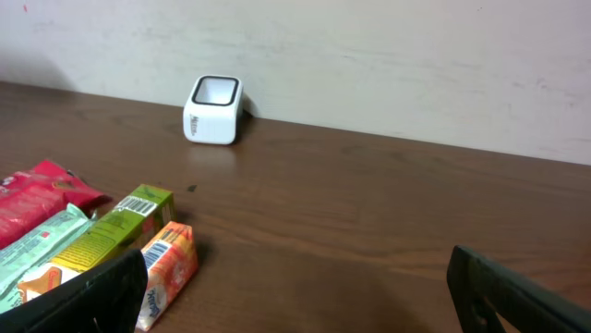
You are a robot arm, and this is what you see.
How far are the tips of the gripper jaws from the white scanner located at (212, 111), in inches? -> It's 16.9 inches.
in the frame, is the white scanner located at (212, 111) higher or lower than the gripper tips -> In the frame, the white scanner located at (212, 111) appears higher than the gripper tips.
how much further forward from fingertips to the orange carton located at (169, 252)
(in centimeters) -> 11.6 centimeters more.
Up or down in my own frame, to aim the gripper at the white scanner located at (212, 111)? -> For pointing at the white scanner located at (212, 111), the required vertical shift in the gripper frame is down.
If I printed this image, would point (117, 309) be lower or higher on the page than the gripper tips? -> In the image, point (117, 309) appears lower than the gripper tips.
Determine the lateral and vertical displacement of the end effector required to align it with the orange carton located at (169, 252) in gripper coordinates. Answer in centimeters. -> Go 10.0 centimeters to the left and 9.2 centimeters down.
